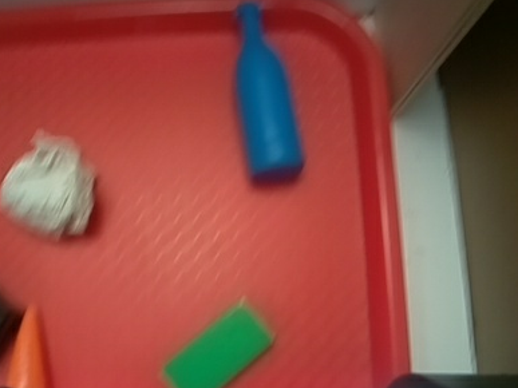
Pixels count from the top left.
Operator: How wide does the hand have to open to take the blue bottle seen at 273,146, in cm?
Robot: 2.8 cm
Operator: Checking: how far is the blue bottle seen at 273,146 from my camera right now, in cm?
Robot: 24.0 cm
